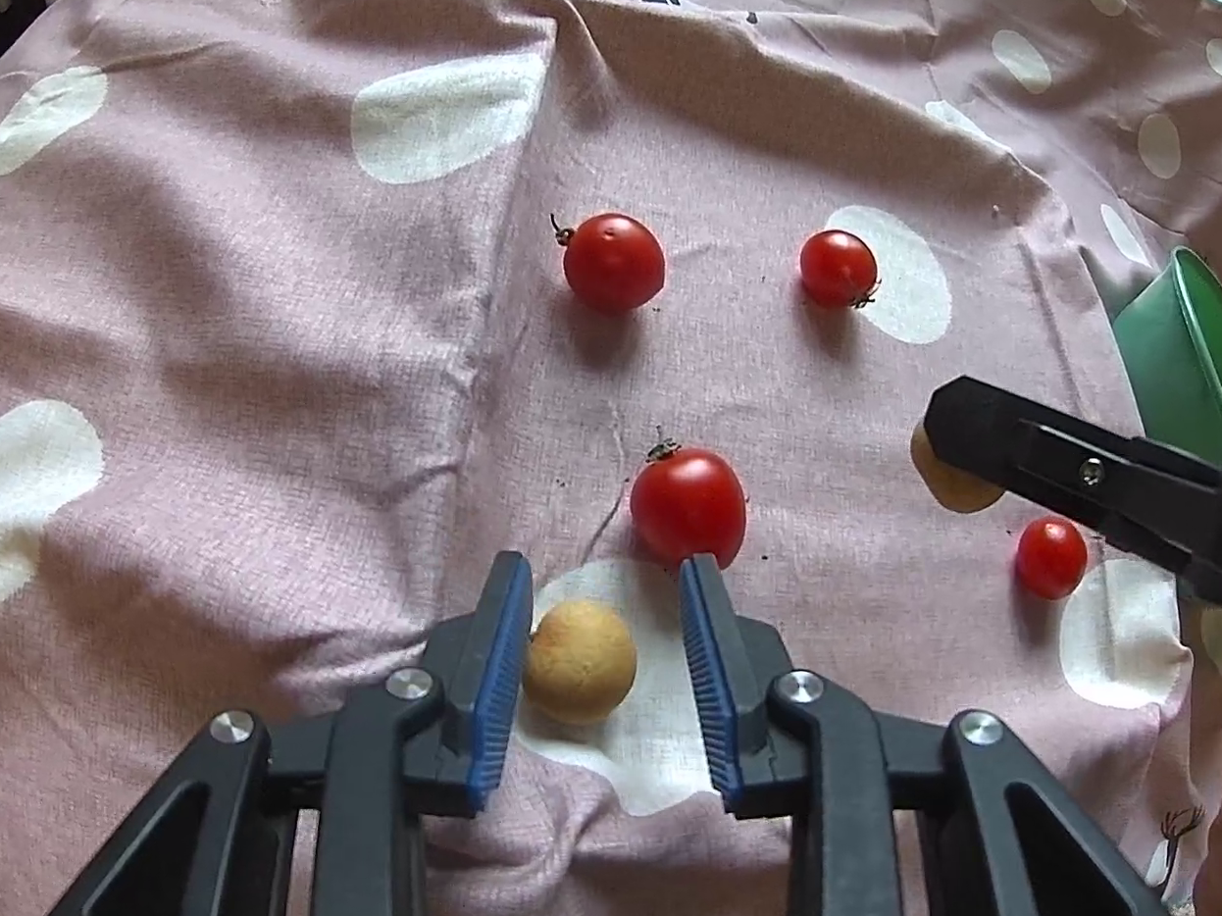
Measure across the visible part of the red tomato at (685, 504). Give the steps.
Physical size ≈ 2.8 cm
Opposite edges: (629, 500), (746, 509)
Size in pixels = √((746 - 629)² + (509 - 500)²) = 117 px
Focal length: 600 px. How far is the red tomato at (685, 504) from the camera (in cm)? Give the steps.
Distance = focal length × physical size / size in pixels = 600 × 2.8 / 117 = 14.4 cm
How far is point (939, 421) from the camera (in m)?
0.11
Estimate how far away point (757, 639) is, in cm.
9.2
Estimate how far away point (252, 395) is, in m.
0.13
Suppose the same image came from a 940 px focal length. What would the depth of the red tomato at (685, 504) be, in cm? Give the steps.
Distance = focal length × physical size / size in pixels = 940 × 2.8 / 117 = 22.5 cm
